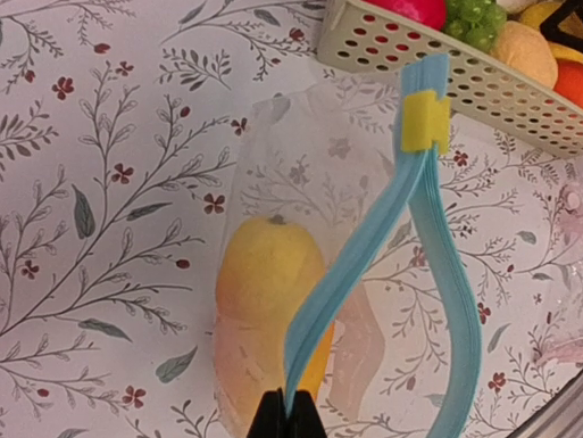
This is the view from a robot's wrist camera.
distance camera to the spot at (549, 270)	29.5 cm
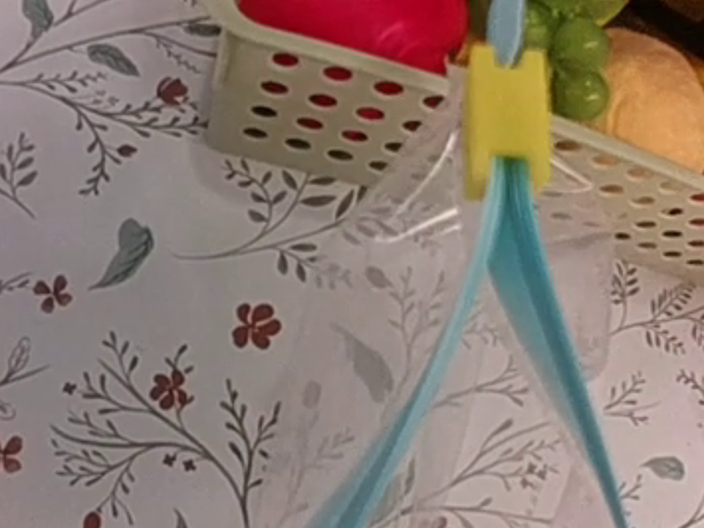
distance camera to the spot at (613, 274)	28.0 cm
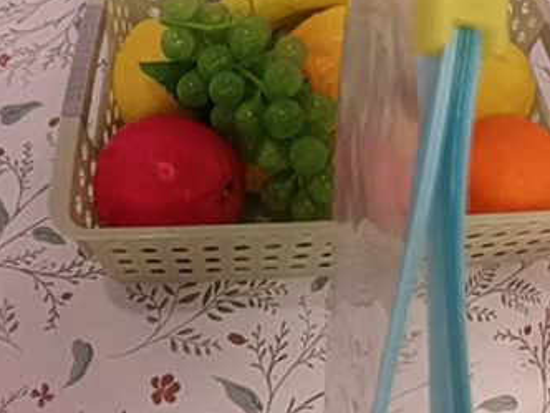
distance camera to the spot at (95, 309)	30.5 cm
